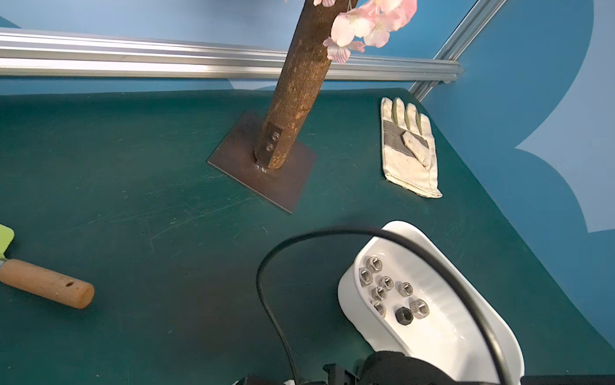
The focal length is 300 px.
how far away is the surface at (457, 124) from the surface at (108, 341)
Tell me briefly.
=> They're about 32.3 inches apart.
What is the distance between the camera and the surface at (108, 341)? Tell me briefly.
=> Roughly 9.8 inches from the viewpoint.
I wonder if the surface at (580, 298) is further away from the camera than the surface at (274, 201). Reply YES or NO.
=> YES
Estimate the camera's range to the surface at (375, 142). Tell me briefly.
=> The camera is 24.3 inches from the surface at (375, 142).
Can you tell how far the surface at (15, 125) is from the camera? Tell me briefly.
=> It's roughly 12.7 inches from the lens.
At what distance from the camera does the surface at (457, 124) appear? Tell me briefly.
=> 31.2 inches, roughly.
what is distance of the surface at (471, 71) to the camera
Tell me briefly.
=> Approximately 29.9 inches.
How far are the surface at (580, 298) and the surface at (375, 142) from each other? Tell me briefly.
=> Approximately 20.0 inches.
